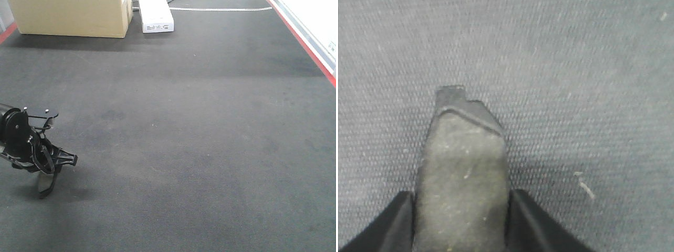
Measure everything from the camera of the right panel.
Gripper needs to face the belt seen at (464, 192). What's the shift across and up/down?
Roughly 1 mm right and 8 mm up.
Tell me how far into the scene the belt seen at (464, 192) sits, measured from the camera.
The depth is 119 mm.
